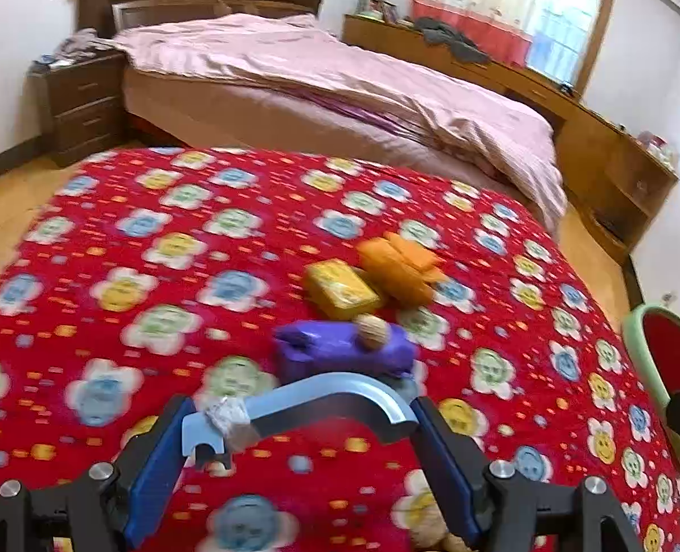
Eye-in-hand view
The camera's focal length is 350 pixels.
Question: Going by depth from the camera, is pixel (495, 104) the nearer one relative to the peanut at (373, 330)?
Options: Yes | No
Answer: No

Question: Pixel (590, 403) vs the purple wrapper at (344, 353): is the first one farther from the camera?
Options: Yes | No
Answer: Yes

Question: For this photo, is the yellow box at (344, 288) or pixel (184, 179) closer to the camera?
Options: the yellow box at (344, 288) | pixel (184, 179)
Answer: the yellow box at (344, 288)

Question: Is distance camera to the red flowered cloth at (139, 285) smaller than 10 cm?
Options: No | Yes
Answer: No

